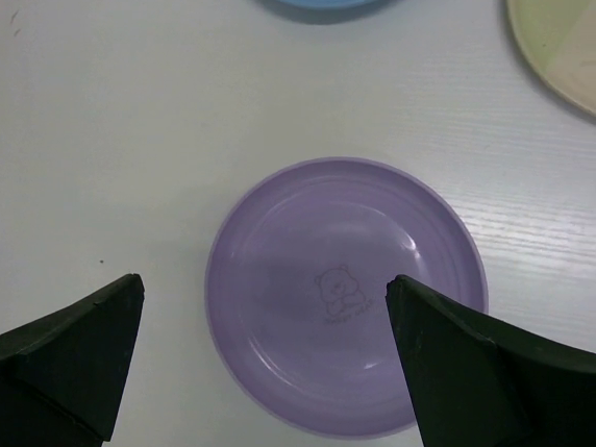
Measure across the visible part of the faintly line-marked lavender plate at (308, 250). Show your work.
Actual size ≈ 19.7 cm
Edge pixels: (264, 407), (411, 177)
Apparent size = √((411 − 264)² + (407 − 177)²) = 273 px
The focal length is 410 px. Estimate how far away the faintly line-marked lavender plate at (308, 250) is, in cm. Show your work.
Distance from the camera = focal length × actual size ÷ apparent size = 410 × 19.7 ÷ 273 = 29.6 cm
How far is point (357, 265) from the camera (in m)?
0.303
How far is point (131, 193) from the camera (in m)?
0.365
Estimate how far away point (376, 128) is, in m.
0.307
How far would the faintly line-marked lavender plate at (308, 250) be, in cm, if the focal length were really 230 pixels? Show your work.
Distance from the camera = focal length × actual size ÷ apparent size = 230 × 19.7 ÷ 273 = 16.6 cm
